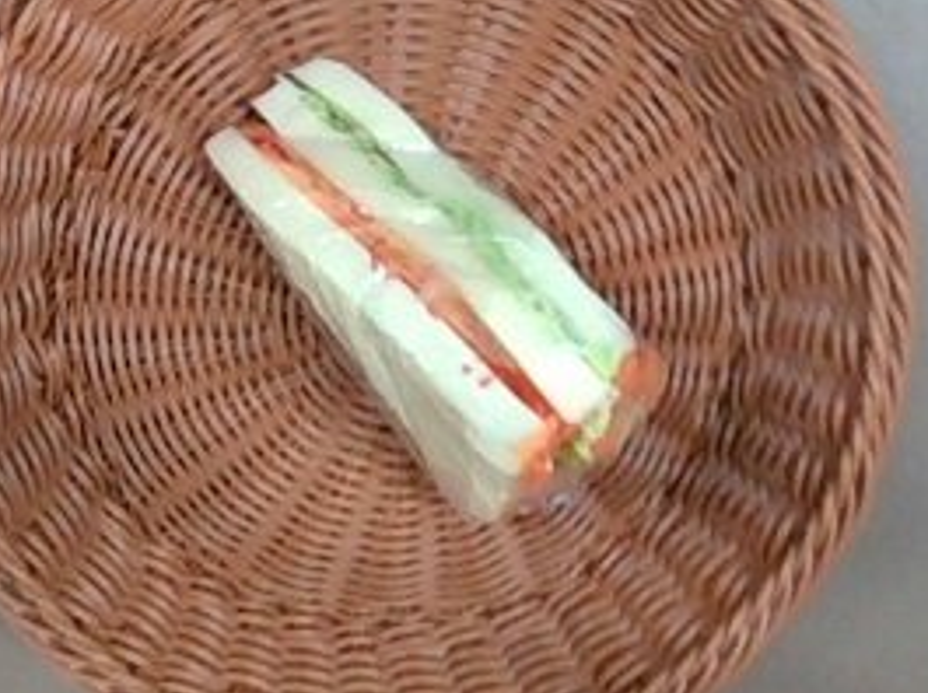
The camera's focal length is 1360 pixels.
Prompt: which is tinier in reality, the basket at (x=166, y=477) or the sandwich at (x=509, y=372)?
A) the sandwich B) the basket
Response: A) the sandwich

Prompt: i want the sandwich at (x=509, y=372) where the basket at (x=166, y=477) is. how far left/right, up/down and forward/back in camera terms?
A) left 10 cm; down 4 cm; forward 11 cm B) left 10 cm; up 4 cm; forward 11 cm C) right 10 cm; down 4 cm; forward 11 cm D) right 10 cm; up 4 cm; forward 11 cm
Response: A) left 10 cm; down 4 cm; forward 11 cm

